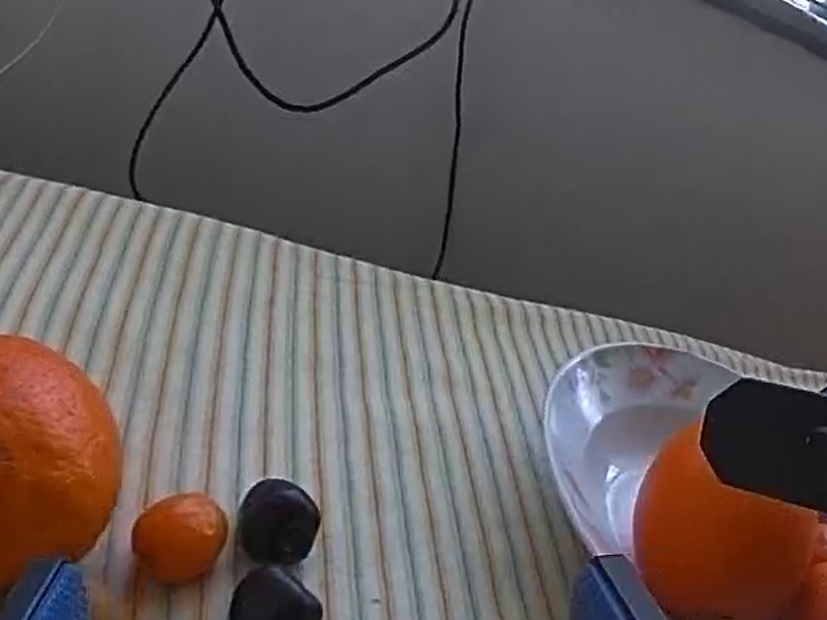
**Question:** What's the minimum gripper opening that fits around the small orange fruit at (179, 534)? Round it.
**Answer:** 3 cm

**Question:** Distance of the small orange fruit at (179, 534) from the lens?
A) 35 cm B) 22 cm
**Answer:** B)

